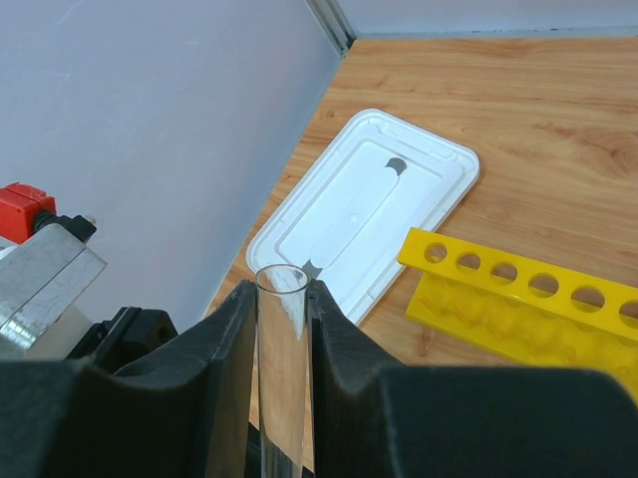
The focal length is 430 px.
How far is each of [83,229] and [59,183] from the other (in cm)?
40.5

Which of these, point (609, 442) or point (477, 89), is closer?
point (609, 442)

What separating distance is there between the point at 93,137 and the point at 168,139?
10.2 centimetres

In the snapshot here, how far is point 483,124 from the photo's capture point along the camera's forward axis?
54.8cm

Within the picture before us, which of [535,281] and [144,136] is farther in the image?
[144,136]

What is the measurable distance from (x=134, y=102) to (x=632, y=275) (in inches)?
22.70

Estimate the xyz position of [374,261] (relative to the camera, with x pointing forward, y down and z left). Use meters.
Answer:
(0.541, 0.028, -0.068)

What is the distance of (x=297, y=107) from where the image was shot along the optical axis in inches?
29.18

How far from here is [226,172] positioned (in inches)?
26.26

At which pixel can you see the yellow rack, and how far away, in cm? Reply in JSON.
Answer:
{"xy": [549, 310], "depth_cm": 34.8}

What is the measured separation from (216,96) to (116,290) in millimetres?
312

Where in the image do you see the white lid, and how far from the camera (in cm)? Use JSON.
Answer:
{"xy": [370, 214], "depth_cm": 57.4}

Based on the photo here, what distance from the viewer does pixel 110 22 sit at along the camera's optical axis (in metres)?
0.479

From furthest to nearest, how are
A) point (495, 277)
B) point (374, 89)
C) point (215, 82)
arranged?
point (374, 89)
point (215, 82)
point (495, 277)

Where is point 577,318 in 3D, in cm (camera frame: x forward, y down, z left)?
(33.6, 6.1, -19.8)

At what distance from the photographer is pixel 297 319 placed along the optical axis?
5.66 inches

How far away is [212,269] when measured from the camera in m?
0.704

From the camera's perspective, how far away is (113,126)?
516 mm

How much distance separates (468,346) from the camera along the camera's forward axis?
1.484 ft
